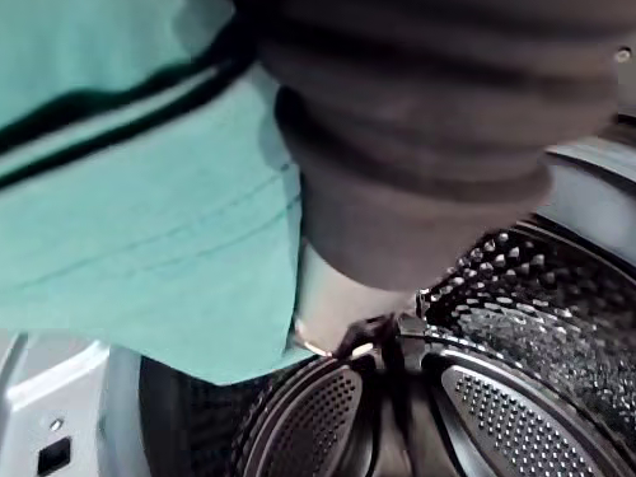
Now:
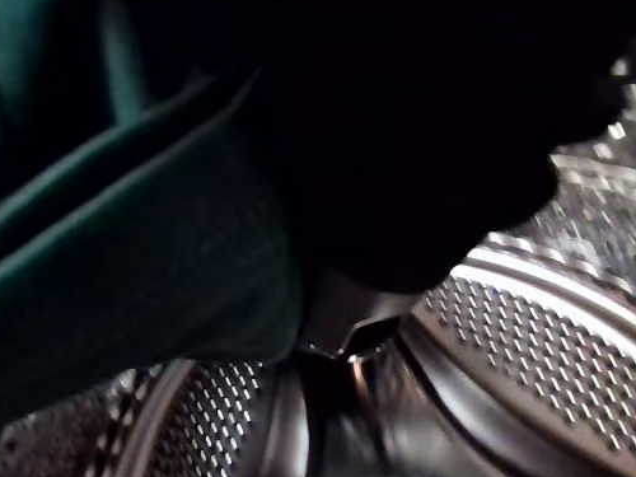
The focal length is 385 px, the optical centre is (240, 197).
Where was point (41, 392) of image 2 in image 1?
on the gripper
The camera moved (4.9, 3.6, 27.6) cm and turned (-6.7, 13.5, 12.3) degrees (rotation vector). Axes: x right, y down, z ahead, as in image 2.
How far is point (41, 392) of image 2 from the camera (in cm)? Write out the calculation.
Same point in image 1: it moves with the camera, so can't triangulate
Depth by eye ≈ 6.1 cm
